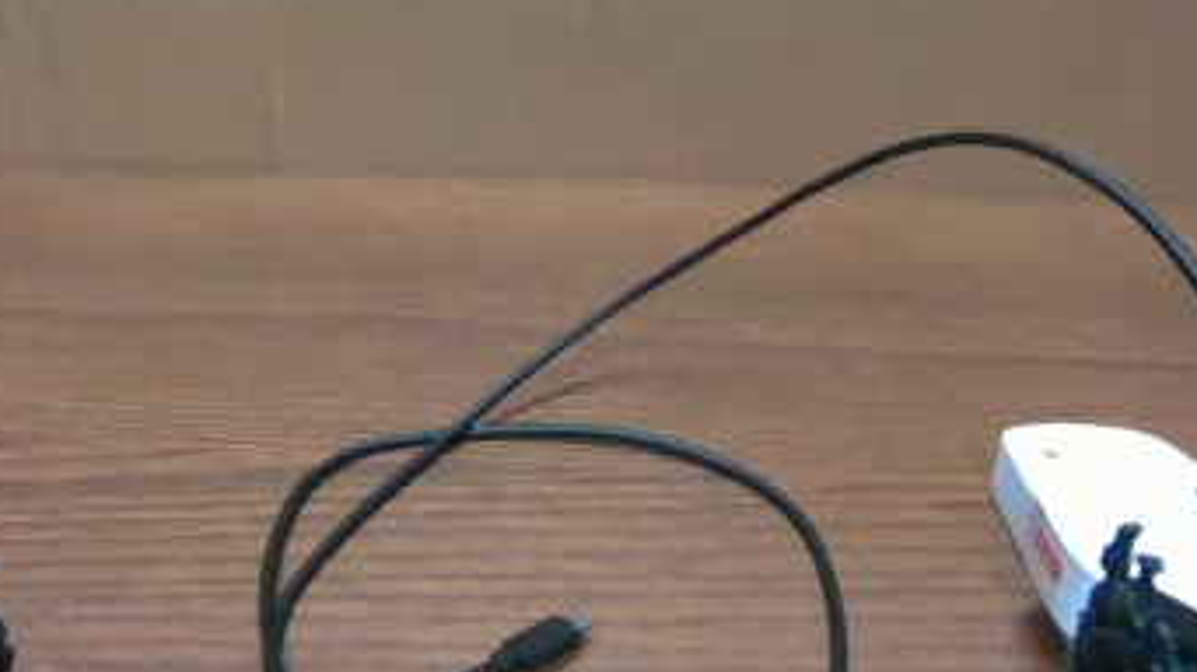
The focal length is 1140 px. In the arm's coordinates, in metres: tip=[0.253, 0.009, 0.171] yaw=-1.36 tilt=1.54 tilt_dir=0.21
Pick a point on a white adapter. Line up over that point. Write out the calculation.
White adapter: at (1146, 488)
Going straight down, the gripper lands: below the image
Error right in the image ≈ 0.171 m
Error up in the image ≈ 0.177 m
Image right, in the arm's axes = (cos(yaw), sin(yaw)) = (cos(-1.36), sin(-1.36)) = (0.209, -0.978)
Image up, in the arm's axes = (-sin(yaw), cos(yaw)) = (0.978, 0.209)
Move = error right × image right + error up × image up = 0.171 × (0.209, -0.978) + 0.177 × (0.978, 0.209) = (0.209, -0.130) m
New position = tip + move = (0.253, 0.009) + (0.209, -0.130) = (0.462, -0.121) m
Distance to move = √(0.209² + (-0.130)²) = 0.246 m
Lined up before moving (within 0.02 m)? 0.246 ≥ 0.02, so no
